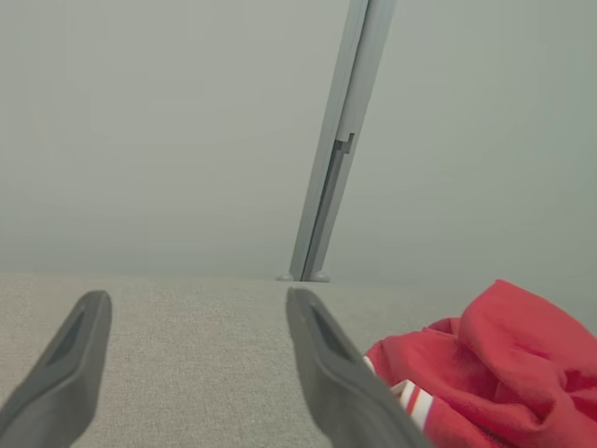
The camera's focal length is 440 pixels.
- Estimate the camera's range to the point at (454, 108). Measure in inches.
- Approximately 32.6 inches.
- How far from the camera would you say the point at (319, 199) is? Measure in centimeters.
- It's about 80.4 centimeters away.
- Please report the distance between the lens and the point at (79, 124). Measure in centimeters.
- 59.9 centimeters, roughly.
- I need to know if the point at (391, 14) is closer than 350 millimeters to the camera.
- No.
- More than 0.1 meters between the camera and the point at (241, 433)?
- Yes.
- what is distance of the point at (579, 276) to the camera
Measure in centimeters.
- Maybe 106.4 centimeters.
